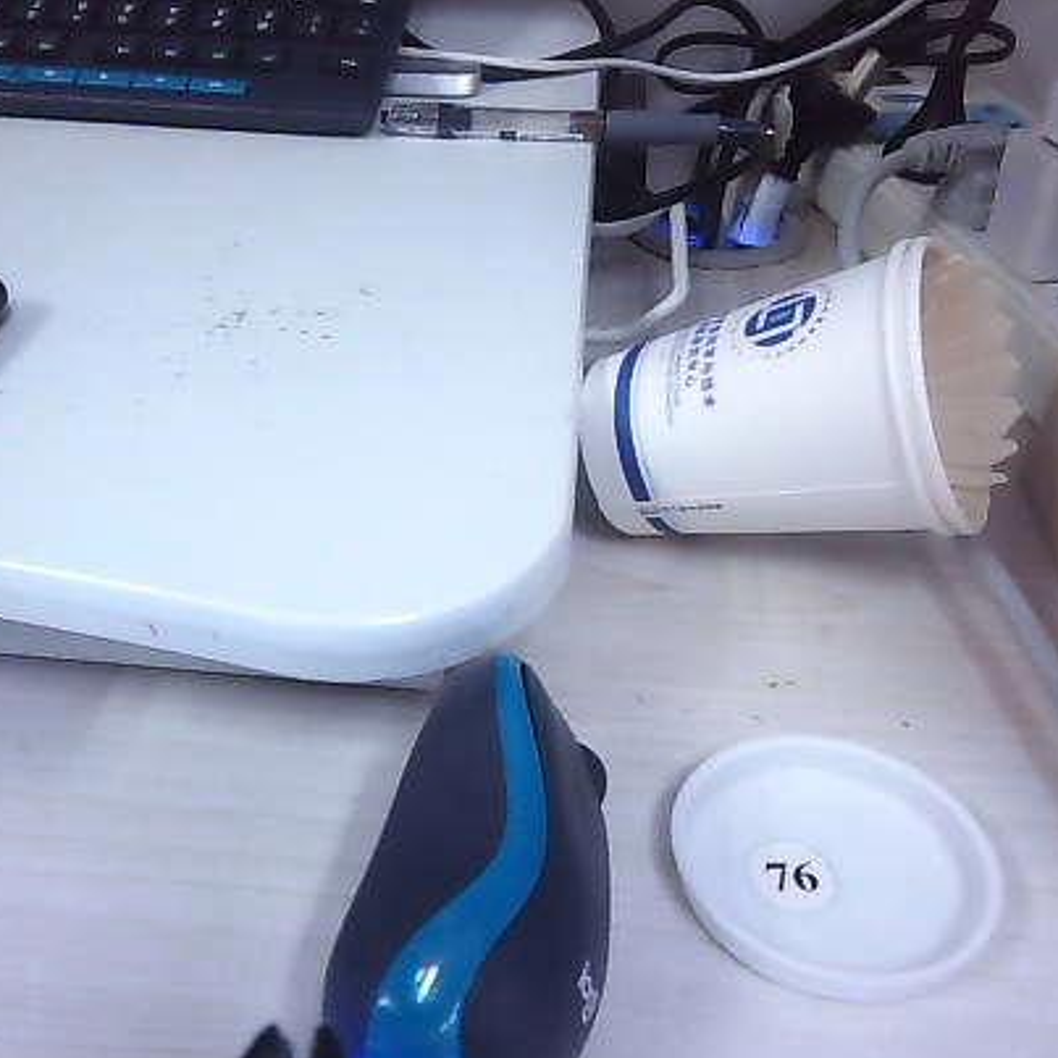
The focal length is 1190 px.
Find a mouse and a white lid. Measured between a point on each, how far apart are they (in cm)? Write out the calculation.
Mouse: at (468, 951), depth ≈ 19.1 cm
White lid: at (836, 870), depth ≈ 26.2 cm
Difference across the image ≈ 8.4 cm
Depth difference = 26.2 − 19.1 = 7.1 cm
Straight-line distance = √(difference across the image² + depth difference²) = √(8.4² + 7.1²) = 11.0 cm
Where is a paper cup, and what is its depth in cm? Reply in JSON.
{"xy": [778, 413], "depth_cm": 29.7}
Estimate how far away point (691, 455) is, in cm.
31.2
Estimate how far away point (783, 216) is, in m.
0.521
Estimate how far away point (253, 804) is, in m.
0.282
